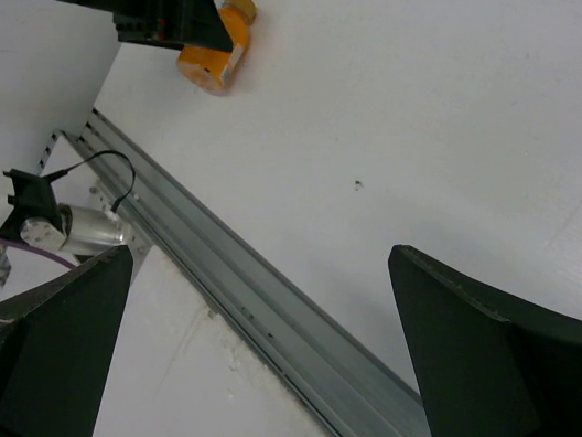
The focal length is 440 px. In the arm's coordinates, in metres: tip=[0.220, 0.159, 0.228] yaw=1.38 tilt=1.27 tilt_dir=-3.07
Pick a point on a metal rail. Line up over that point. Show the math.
Metal rail: at (363, 404)
Going straight down, the gripper lands at: (464, 297)
Offset right in the picture ≈ -0.093 m
Offset up in the picture ≈ -0.081 m
Picture right, in the arm's axes = (cos(yaw), sin(yaw)) = (cos(1.38), sin(1.38)) = (0.190, 0.982)
Picture up, in the arm's axes = (-sin(yaw), cos(yaw)) = (-0.982, 0.190)
Move = offset right * picture right + offset up * picture up = -0.093 * (0.190, 0.982) + (-0.081) * (-0.982, 0.190) = (0.062, -0.107) m
Target = tip + move = (0.220, 0.159) + (0.062, -0.107) = (0.282, 0.052) m
Distance to move = sqrt(0.062^2 + (-0.107)^2) = 0.124 m
Lined up before the move (within 0.02 m)? 0.124 >= 0.02, so no
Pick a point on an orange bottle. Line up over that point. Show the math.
Orange bottle: at (208, 67)
Going straight down, the gripper lands at: (464, 297)
Offset right in the picture ≈ -0.222 m
Offset up in the picture ≈ 0.267 m
Picture right, in the arm's axes = (cos(yaw), sin(yaw)) = (cos(1.38), sin(1.38)) = (0.190, 0.982)
Picture up, in the arm's axes = (-sin(yaw), cos(yaw)) = (-0.982, 0.190)
Move = offset right * picture right + offset up * picture up = -0.222 * (0.190, 0.982) + 0.267 * (-0.982, 0.190) = (-0.304, -0.167) m
Target = tip + move = (0.220, 0.159) + (-0.304, -0.167) = (-0.084, -0.008) m
Distance to move = sqrt((-0.304)^2 + (-0.167)^2) = 0.347 m
Lined up before the move (within 0.02 m)? 0.347 >= 0.02, so no
